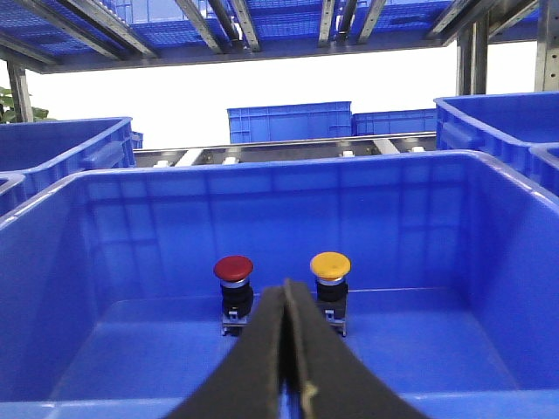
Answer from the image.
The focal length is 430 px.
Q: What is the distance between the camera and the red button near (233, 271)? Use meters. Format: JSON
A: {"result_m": 0.421}
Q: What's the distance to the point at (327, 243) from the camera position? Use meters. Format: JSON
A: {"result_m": 0.473}
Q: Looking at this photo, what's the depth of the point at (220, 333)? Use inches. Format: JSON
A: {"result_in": 17.8}
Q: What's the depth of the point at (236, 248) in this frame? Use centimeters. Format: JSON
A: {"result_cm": 47.9}
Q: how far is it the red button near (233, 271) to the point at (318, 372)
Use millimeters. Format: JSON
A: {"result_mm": 354}
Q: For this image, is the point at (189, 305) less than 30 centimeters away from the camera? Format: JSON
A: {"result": false}
